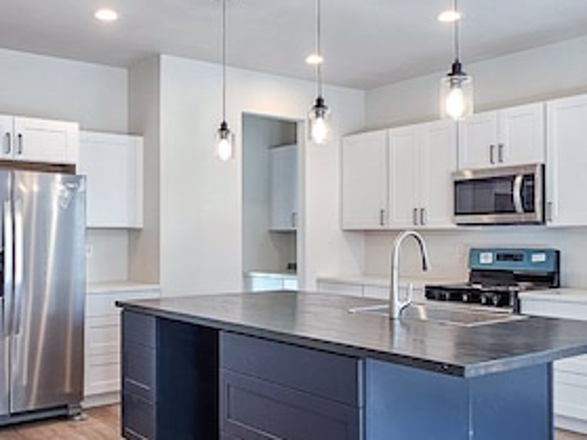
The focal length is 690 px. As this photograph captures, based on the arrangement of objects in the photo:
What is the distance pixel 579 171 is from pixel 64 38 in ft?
12.1

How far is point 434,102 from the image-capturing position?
5996 mm

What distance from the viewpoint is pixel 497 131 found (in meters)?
5.10

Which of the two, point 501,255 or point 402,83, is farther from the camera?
point 402,83

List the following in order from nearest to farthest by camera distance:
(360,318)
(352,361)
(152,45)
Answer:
(352,361) < (360,318) < (152,45)

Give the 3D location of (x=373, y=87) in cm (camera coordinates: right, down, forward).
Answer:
(75, -126, 653)

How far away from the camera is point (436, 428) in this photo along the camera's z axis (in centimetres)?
257

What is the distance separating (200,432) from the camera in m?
3.68

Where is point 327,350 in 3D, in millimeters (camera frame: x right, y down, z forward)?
(116, 456, 2413)

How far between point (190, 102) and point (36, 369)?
2316 millimetres

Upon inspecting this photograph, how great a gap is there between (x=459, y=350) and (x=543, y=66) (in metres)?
3.64

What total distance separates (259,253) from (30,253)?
322 cm

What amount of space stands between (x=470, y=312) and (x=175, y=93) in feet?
10.1

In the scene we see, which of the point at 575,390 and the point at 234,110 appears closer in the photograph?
the point at 575,390

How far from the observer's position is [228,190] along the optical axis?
5.64 metres

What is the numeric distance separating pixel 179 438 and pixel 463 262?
9.70 feet

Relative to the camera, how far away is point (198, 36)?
4.85m

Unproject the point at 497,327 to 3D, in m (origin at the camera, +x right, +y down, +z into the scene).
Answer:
(0.79, 0.42, 2.70)

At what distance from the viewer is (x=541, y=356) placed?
2.08m

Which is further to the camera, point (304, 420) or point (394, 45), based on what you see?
point (394, 45)

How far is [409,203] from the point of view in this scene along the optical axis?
572cm

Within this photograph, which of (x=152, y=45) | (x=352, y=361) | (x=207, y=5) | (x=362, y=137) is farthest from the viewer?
(x=362, y=137)

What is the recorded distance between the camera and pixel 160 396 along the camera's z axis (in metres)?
3.57
